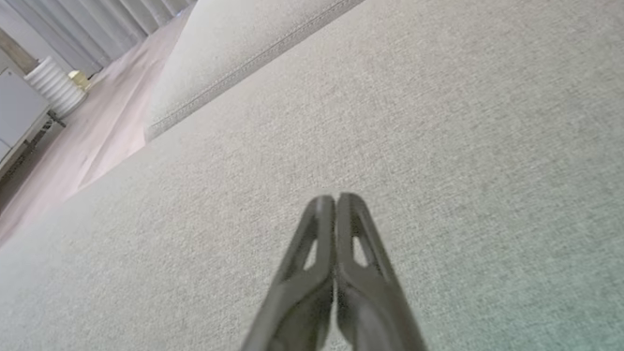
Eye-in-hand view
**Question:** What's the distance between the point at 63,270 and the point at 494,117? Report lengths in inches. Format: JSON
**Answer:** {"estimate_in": 13.5}

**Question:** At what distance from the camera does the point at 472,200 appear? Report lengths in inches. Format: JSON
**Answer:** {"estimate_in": 7.2}

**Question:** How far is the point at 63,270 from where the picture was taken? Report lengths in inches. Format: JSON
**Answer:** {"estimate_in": 14.7}

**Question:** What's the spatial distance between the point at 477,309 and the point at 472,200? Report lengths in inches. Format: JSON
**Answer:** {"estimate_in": 1.8}

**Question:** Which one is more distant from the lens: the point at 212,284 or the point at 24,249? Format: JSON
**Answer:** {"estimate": "point at 24,249"}

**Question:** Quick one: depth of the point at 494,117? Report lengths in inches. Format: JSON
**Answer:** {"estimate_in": 8.0}

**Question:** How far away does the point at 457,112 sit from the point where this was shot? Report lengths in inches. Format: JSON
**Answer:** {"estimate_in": 8.6}

